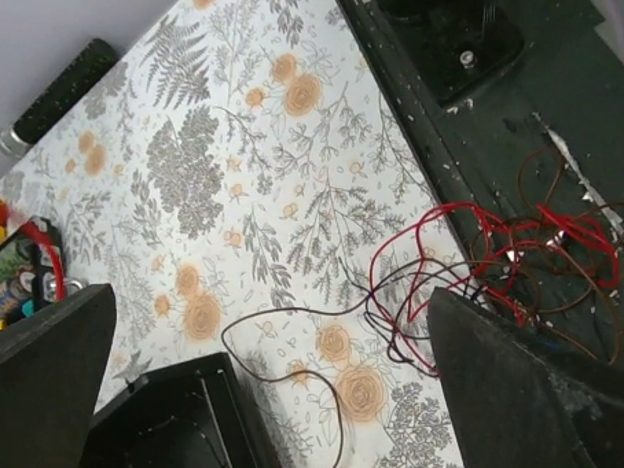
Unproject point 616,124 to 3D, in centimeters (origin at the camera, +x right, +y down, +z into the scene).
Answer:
(18.5, -6.7, 33.9)

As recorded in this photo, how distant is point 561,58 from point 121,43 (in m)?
0.557

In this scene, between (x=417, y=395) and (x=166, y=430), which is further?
(x=166, y=430)

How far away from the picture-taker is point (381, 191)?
0.416 metres

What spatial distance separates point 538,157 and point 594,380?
0.998 ft

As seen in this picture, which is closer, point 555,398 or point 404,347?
point 555,398

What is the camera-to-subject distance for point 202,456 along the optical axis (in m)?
0.442

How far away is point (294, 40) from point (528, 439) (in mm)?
466

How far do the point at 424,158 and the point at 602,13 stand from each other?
145 mm

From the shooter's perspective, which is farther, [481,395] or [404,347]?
[404,347]

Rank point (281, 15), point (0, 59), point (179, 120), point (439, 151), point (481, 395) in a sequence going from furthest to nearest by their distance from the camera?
point (0, 59), point (179, 120), point (281, 15), point (439, 151), point (481, 395)

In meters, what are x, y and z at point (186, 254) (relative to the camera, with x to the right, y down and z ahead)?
(-0.122, 0.020, 0.517)

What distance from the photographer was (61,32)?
0.660 meters

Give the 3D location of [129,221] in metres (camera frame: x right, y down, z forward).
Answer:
(-0.199, -0.013, 0.576)

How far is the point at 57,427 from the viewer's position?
0.109 meters

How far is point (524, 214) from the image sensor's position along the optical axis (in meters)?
0.358

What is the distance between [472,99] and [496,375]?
32.5 centimetres

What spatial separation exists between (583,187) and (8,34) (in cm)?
65.3

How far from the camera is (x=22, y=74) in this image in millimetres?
690

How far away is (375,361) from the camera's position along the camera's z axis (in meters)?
0.386

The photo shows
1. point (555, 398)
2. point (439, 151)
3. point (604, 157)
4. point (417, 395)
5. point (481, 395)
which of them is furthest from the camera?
point (439, 151)

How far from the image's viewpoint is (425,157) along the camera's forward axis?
40.7cm

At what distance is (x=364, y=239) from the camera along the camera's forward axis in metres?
0.414
